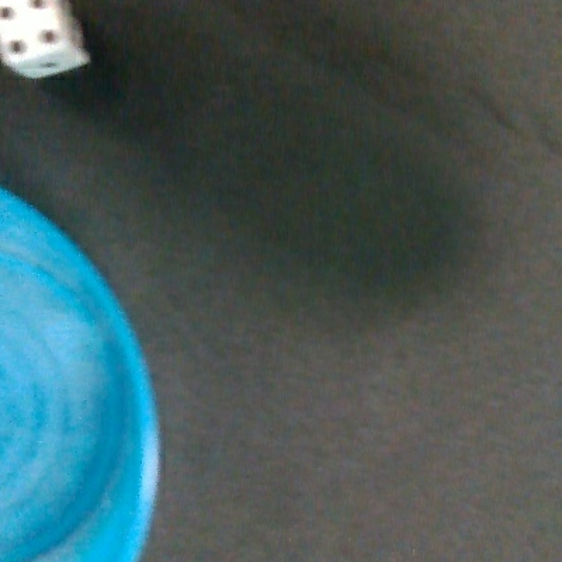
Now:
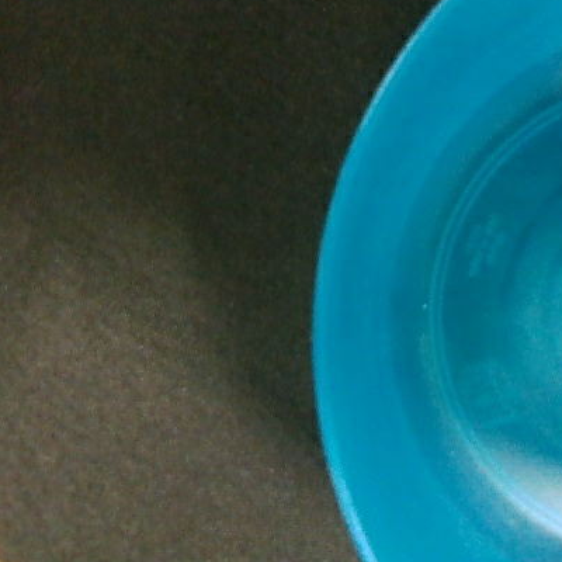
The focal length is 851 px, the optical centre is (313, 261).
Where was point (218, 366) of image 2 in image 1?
out of view
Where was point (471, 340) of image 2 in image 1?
out of view
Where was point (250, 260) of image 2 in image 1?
out of view
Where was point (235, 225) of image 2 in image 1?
out of view
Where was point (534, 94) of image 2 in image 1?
out of view
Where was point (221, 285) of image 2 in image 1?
out of view
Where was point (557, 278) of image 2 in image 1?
out of view
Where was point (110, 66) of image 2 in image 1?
out of view
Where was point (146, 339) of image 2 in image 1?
out of view
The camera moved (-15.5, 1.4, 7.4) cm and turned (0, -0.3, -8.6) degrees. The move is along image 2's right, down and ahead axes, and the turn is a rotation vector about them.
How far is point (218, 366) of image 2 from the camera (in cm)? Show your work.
In image 1: out of view, so can't triangulate
Depth ≈ 14.8 cm
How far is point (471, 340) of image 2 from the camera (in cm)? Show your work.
In image 1: out of view, so can't triangulate
Depth ≈ 14.5 cm
